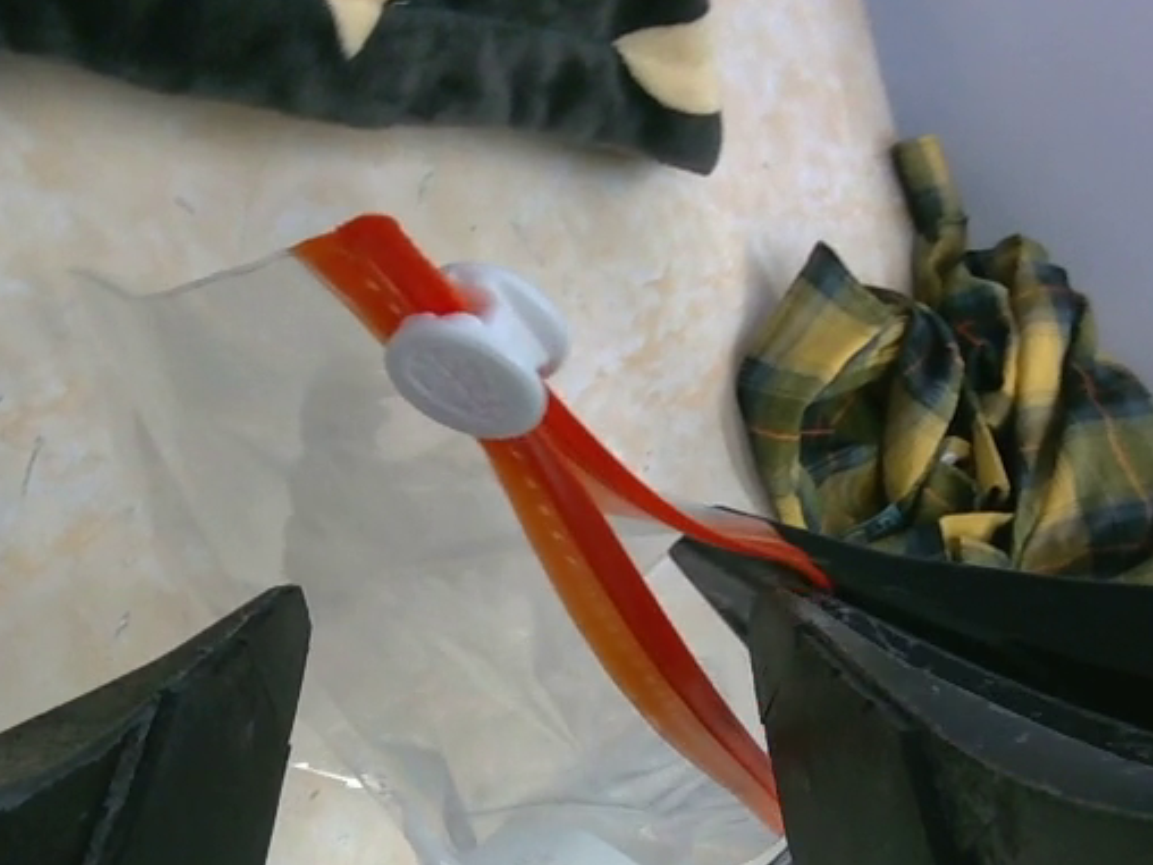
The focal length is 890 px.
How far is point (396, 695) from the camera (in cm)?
33.3
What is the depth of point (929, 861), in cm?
8.2
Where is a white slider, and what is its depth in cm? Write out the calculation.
Position in the image: (470, 371)
Edges: (412, 316), (544, 382)
Apparent span = √((544 − 412)² + (382 − 316)²) = 148 px
Physical span ≈ 2.1 cm
Depth = focal length × physical span / apparent span = 890 × 2.1 / 148 = 12.6 cm
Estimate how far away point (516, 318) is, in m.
0.130
